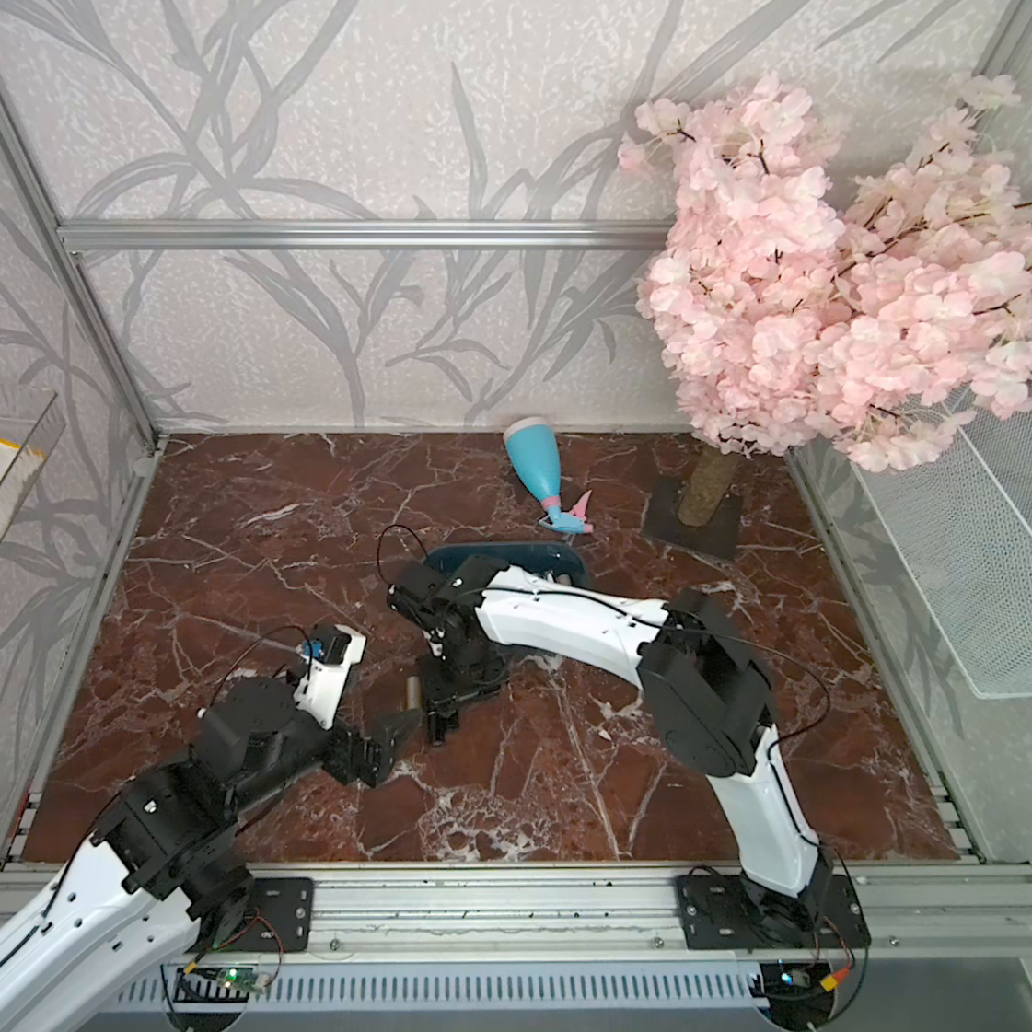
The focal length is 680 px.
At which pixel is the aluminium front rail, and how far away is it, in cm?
(529, 917), 76.2 cm
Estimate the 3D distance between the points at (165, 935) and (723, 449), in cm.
81.4
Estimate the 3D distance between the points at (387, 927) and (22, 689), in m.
0.576
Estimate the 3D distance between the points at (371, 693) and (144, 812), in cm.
41.1
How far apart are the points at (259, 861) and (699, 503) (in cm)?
78.1
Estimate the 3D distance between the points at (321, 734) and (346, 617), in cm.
35.9
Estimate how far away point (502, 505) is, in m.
1.130
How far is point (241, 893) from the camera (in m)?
0.663
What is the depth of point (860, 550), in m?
1.104
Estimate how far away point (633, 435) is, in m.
1.231
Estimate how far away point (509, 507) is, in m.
1.128
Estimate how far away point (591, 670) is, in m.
0.940
